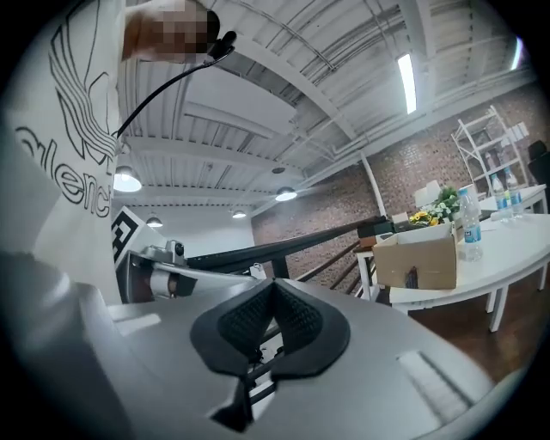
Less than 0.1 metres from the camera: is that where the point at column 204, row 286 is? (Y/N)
N

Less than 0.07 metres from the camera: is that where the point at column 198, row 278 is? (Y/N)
N

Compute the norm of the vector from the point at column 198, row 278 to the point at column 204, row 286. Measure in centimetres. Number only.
1.1

